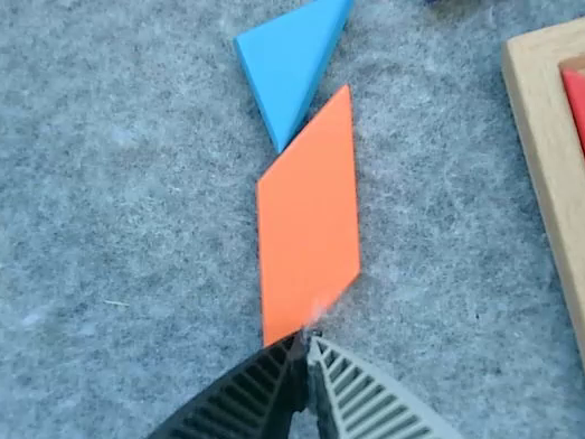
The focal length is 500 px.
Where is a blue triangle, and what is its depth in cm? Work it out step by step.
Position in the image: (292, 55)
Opposite edges: (232, 40), (321, 79)
Span in the image = √((321 − 232)² + (79 − 40)²) = 97 px
Physical span ≈ 2.5 cm
Distance from the camera = focal length × physical span / span in the image = 500 × 2.5 / 97 = 12.9 cm
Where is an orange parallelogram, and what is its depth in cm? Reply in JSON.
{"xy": [308, 220], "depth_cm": 12.4}
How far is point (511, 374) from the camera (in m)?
0.125
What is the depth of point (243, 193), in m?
0.136
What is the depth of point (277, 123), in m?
0.127
